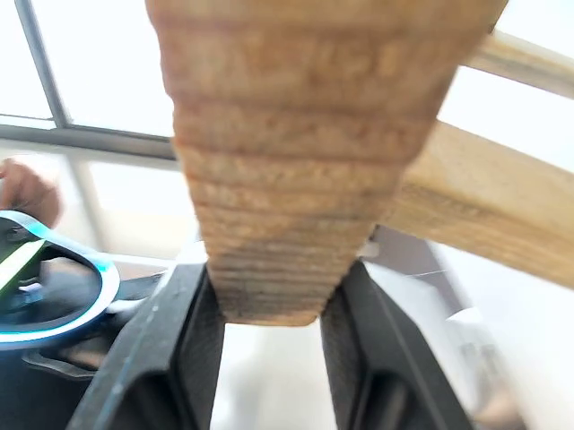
distance camera point 520,202 9.3 cm.
How big is the depth gap between point 512,187 and point 286,305? 2.2 cm.
what is distance between point 512,187 and point 379,302 7.4 cm.
What depth does the camera see point 380,306 at? 6.3 cm.
Please verify whether the lens is less than 10 cm from point 241,220. True or false? True.
Point 379,302 closer than 14 cm to the lens? True or false? True.
